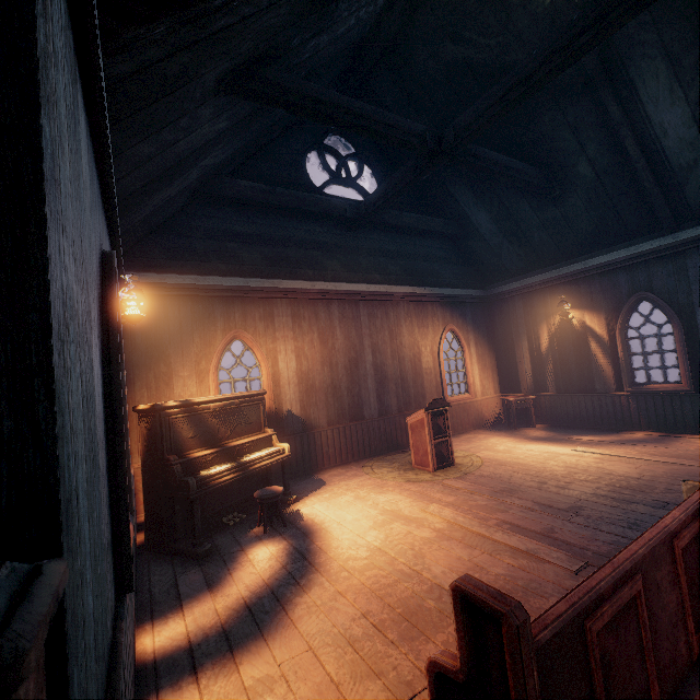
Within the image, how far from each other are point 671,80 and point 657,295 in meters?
3.97

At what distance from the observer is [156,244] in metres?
6.45

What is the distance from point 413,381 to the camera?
9195 mm

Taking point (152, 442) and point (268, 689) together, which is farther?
point (152, 442)

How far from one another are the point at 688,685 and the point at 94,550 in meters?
2.47

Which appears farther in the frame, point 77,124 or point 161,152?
point 161,152

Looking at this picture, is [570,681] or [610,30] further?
[610,30]

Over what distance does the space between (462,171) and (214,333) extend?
713 cm

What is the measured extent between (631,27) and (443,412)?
6985mm

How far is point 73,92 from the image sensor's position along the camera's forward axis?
5.01 ft

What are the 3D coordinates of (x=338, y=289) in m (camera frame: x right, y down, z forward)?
(-0.27, -1.42, 8.21)

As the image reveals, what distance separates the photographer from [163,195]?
5.44m

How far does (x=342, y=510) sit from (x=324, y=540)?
923mm

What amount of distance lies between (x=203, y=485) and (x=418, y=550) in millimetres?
2678

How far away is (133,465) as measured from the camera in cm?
583

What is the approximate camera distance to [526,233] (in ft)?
30.0

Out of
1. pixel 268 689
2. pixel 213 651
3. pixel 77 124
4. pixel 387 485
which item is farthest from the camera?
pixel 387 485

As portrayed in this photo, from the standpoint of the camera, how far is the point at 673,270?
288 inches

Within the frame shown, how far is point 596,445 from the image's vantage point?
280 inches

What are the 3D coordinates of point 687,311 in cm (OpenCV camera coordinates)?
(691, -79, 716)

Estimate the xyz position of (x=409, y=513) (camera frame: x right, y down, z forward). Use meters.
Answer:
(0.82, 2.24, 4.79)

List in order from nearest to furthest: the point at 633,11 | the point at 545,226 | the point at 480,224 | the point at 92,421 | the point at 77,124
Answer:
the point at 92,421 < the point at 77,124 < the point at 633,11 < the point at 545,226 < the point at 480,224

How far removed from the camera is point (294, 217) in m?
7.98
